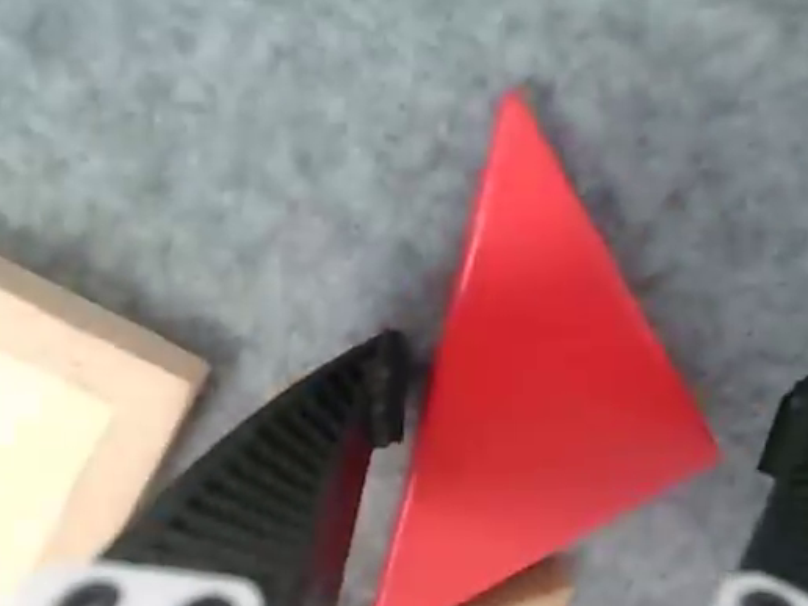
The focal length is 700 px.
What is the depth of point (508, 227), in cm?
10.9
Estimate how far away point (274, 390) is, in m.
0.117
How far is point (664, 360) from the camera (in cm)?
11.5
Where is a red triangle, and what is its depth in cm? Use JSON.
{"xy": [562, 420], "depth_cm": 11.4}
